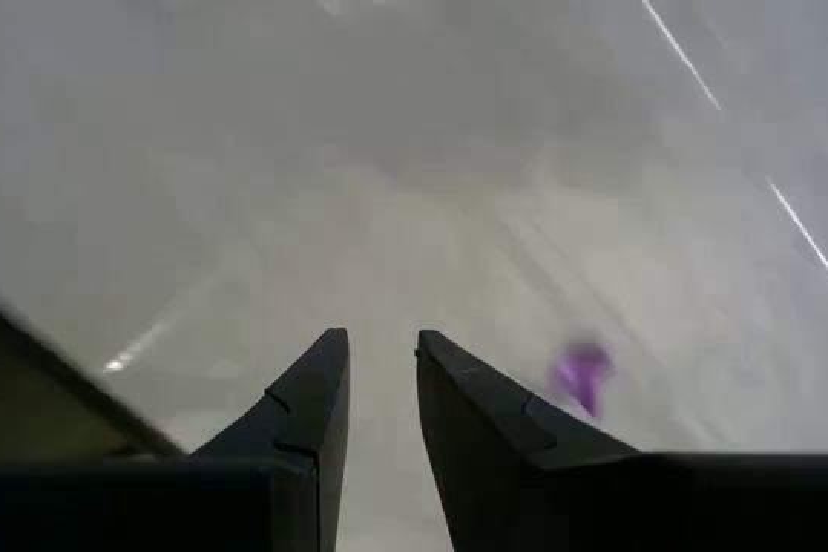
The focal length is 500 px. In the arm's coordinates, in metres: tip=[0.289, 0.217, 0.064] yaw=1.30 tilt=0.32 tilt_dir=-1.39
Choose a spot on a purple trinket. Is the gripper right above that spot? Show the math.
Purple trinket: at (578, 373)
Spot straight below the gripper: (434, 246)
Gap right in the picture: about 0.053 m
Gap up in the picture: about -0.044 m
Picture right, in the arm's axes = (cos(yaw), sin(yaw)) = (cos(1.30), sin(1.30)) = (0.267, 0.964)
Picture up, in the arm's axes = (-sin(yaw), cos(yaw)) = (-0.964, 0.267)
Move = gap right * picture right + gap up * picture up = 0.053 * (0.267, 0.964) + (-0.044) * (-0.964, 0.267) = (0.057, 0.039) m
Goal = tip + move = (0.289, 0.217) + (0.057, 0.039) = (0.346, 0.256) m
Length of the move = sqrt(0.057^2 + 0.039^2) = 0.069 m
Lined up (within 0.02 m)? 0.069 >= 0.02, so no
